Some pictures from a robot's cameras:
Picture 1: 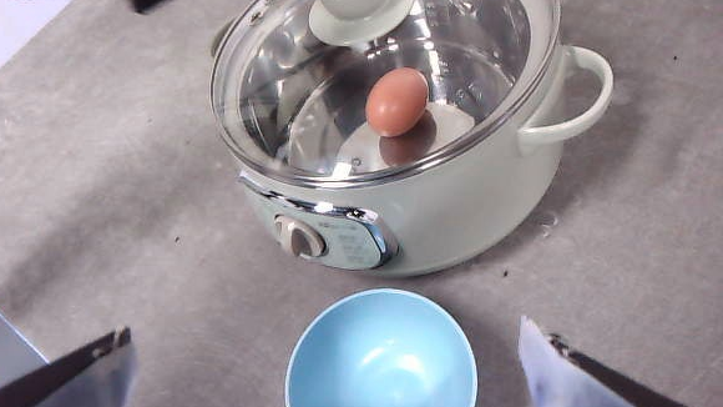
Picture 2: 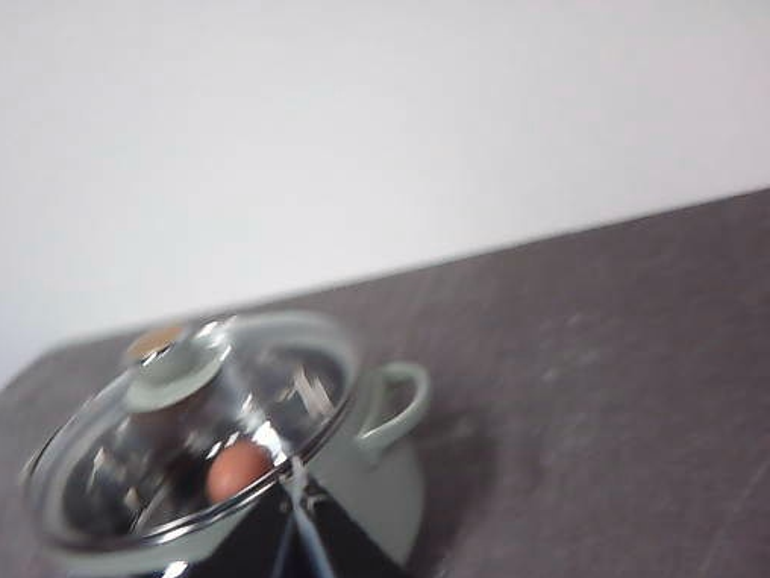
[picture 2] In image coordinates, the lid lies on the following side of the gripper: left.
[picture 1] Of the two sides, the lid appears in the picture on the right.
